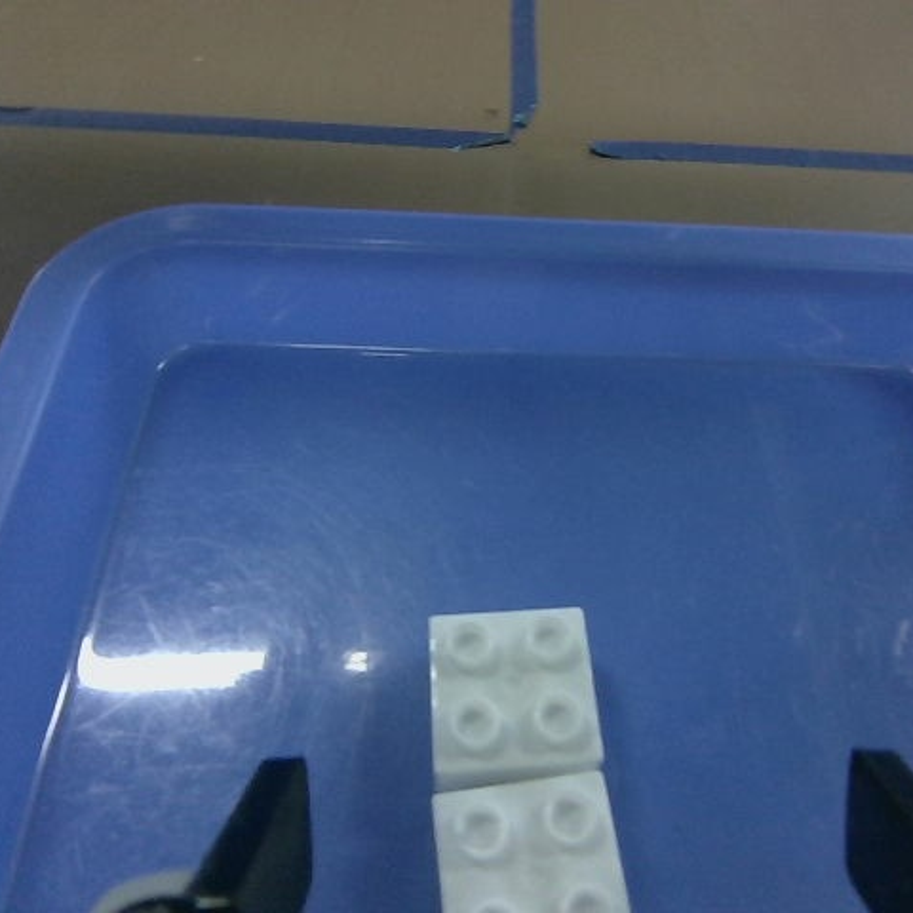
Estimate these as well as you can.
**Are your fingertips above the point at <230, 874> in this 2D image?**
Yes

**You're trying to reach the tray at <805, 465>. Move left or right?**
Right

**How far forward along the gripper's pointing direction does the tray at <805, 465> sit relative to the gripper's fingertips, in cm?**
7.6 centimetres

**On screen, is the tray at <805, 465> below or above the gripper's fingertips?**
Above

